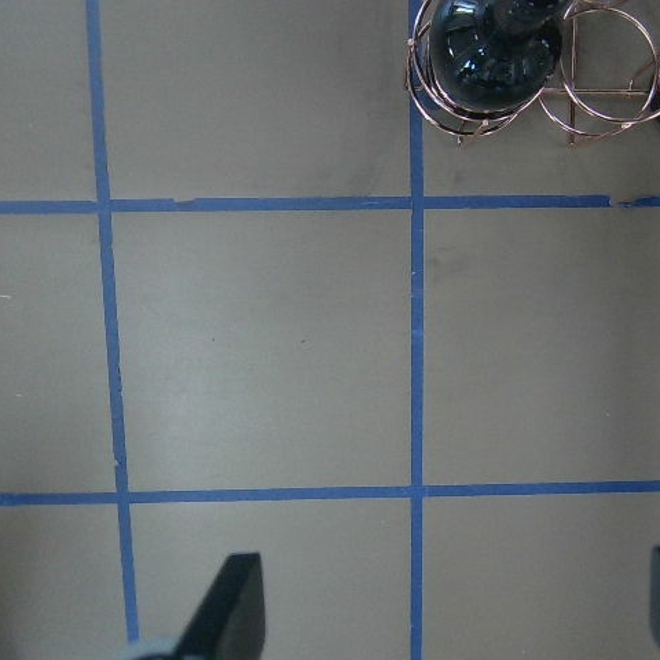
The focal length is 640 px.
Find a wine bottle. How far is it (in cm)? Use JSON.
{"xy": [494, 48], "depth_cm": 31.3}
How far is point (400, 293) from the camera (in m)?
0.513
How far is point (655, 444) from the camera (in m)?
0.539
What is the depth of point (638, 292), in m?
0.519
